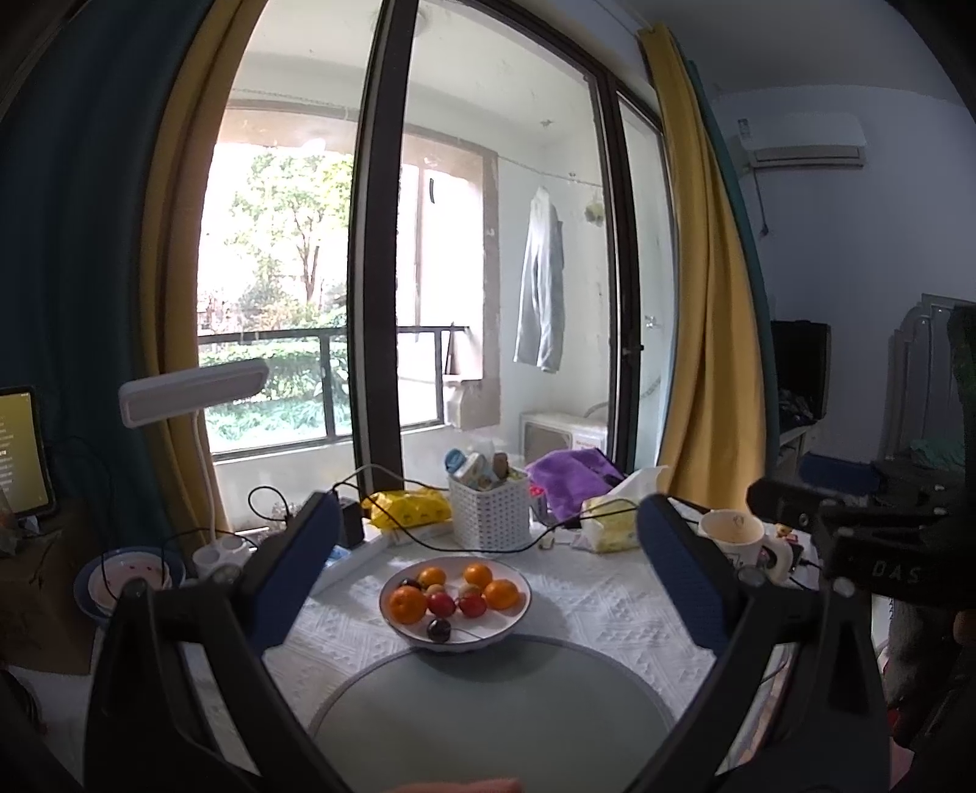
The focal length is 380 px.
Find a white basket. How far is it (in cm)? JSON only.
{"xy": [493, 518], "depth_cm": 50.8}
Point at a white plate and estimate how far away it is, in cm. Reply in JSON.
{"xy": [496, 620], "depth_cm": 37.1}
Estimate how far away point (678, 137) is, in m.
0.999
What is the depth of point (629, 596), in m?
0.397
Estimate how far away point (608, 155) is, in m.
1.033
